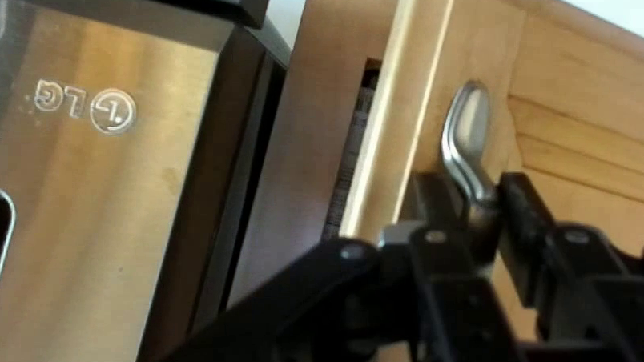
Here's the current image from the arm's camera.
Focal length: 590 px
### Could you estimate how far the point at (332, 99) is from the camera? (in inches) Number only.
12.8

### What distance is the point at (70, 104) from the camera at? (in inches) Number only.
9.2

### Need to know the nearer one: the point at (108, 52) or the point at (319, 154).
point at (108, 52)

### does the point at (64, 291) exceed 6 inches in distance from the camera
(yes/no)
yes

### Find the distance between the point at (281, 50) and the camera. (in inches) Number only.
13.8

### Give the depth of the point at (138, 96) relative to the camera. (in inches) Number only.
9.1

